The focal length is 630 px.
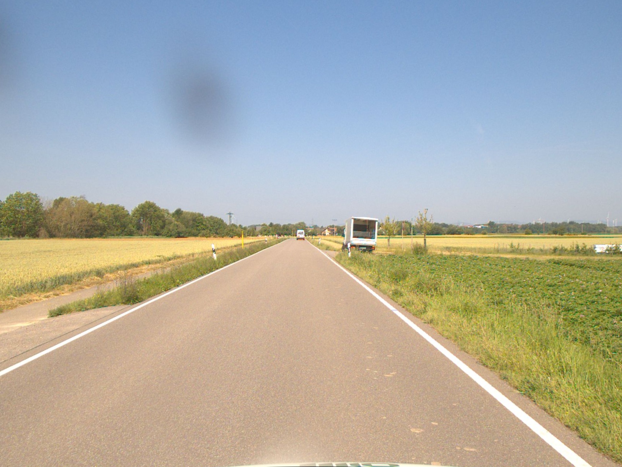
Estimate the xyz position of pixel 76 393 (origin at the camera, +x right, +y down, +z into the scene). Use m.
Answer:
(-2.34, 1.52, 6.27)

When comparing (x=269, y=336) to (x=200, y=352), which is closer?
(x=200, y=352)

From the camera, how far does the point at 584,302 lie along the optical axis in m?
14.6

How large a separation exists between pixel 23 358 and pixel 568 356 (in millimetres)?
6738

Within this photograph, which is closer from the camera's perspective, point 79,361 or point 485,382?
point 485,382

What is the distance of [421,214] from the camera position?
2451 inches

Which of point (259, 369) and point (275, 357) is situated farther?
point (275, 357)

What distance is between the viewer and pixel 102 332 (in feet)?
33.5

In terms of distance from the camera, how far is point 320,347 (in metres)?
8.39

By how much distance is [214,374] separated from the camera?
6.81m

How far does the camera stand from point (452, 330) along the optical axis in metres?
9.56

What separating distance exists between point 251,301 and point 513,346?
7.67 m

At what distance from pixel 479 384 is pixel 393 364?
1201 mm

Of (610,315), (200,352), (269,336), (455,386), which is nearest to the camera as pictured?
(455,386)

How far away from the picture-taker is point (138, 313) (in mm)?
12567

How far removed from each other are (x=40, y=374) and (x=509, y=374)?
17.2 feet

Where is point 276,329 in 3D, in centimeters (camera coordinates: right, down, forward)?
(-54, 142, 979)

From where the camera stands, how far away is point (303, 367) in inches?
279

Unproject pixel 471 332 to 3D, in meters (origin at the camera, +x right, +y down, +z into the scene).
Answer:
(2.31, 1.35, 9.02)

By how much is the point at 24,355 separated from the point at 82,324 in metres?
2.86

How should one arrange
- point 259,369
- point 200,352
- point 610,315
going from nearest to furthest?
point 259,369, point 200,352, point 610,315

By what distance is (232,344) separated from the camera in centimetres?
855

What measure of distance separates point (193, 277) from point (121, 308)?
8233 millimetres
